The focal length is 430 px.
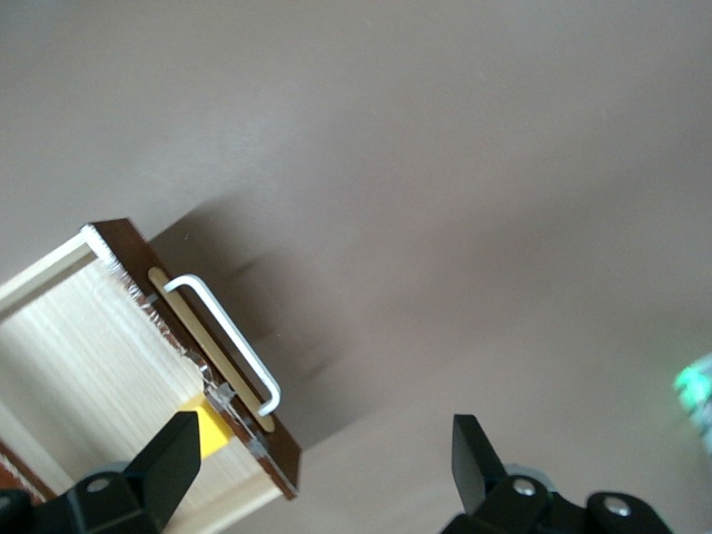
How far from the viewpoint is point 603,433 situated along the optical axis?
0.600 m

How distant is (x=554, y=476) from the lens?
2.023 feet

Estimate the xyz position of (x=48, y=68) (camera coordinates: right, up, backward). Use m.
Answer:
(-0.363, 0.234, -0.499)

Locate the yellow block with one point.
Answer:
[206, 433]

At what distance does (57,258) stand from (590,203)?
22.76 inches

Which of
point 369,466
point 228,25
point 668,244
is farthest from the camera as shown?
point 369,466

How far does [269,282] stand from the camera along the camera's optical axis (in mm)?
555

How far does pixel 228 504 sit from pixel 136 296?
259 millimetres

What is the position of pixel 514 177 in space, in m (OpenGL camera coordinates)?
(0.189, 0.111, -0.521)

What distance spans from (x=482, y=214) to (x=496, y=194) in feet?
0.097

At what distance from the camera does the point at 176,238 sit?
542mm

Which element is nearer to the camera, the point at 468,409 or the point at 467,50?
the point at 467,50

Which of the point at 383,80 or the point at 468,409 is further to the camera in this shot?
the point at 468,409

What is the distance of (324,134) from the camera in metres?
0.512

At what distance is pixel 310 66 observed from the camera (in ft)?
1.625

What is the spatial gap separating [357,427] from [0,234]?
0.530 m

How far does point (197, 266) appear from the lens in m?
0.551

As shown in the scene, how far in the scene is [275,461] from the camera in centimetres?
42.0
